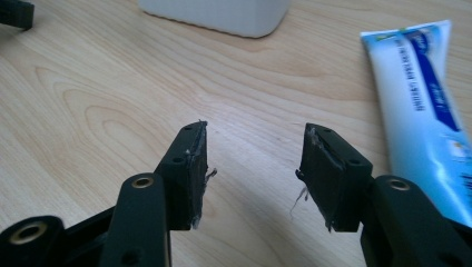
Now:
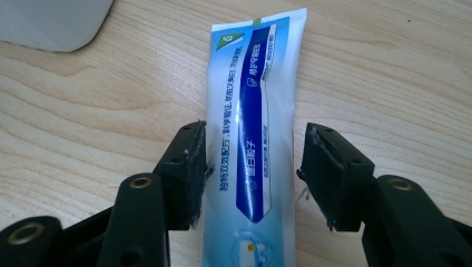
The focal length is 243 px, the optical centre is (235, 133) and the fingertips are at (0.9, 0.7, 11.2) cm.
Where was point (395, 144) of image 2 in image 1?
out of view
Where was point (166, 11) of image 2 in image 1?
[322, 22]
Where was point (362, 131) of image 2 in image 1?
out of view
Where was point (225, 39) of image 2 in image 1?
[380, 37]
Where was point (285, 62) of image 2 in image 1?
[442, 49]
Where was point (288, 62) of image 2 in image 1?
[442, 50]
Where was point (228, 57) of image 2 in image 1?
[392, 43]
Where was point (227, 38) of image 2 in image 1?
[382, 36]
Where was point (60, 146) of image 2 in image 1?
[250, 92]
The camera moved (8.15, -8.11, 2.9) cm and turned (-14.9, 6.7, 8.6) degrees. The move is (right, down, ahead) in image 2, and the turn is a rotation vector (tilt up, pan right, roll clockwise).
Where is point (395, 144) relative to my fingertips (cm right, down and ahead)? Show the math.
Match in image 1: out of view, so can't triangulate
Estimated depth: about 13.5 cm
Right of the camera = (x - centre x) * depth / focal length = (395 - 235) * 13.5 / 243 = 8.9 cm
Down from the camera = (y - centre y) * depth / focal length = (144 - 133) * 13.5 / 243 = 0.6 cm
From the fingertips = (right, down, depth) - fingertips = (8.9, 0.6, 13.5) - (0.9, 0.7, 11.2) = (8.0, -0.1, 2.3) cm
Between the fingers? no
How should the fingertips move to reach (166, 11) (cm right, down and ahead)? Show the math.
Match in image 1: (322, 22)
Lens distortion: small
Corrected for the turn = (322, 22) rotated by (14.9, -6.7, -8.6) degrees = (279, -73)
Parallax in x = 279 - 166 = 113 px
Pixels from centre = 279 - 235 = 44 px
Depth = (focal length * move right - pixels from centre * move ahead) / parallax = (243 * 8.15 - 44 * 2.9) / 113 = (1980.45 - 127.6) / 113 = 1852.85 / 113 = 16.4 cm
Right of the camera = (x - centre x) * depth / focal length = (166 - 235) * 16.4 / 243 = -4.7 cm
Down from the camera = (y - centre y) * depth / focal length = (11 - 133) * 16.4 / 243 = -8.2 cm
From the fingertips = (right, down, depth) - fingertips = (-4.7, -8.2, 16.4) - (0.9, 0.7, 11.2) = (-5.6, -8.9, 5.2) cm
Between the fingers? no
